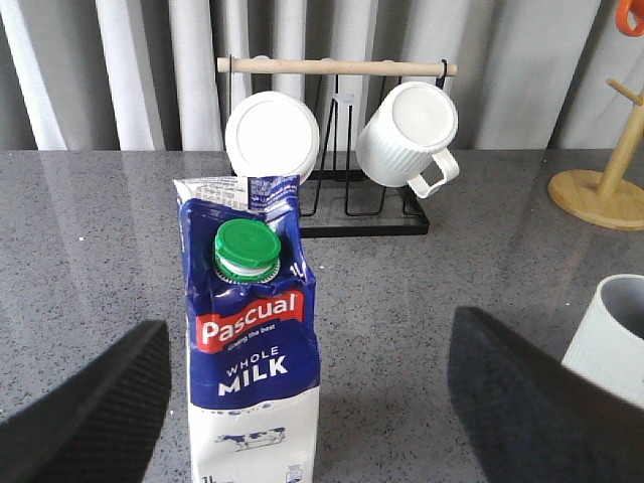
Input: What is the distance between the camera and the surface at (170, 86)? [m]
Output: ~0.667 m.
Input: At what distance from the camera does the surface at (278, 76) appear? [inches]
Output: ~25.6 in.
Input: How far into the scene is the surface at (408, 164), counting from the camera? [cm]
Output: ~49.1 cm.
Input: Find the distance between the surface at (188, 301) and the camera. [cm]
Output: ~21.6 cm.
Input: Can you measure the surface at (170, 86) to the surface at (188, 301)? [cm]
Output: ~52.1 cm.
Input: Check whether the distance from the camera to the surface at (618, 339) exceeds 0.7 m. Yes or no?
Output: No.
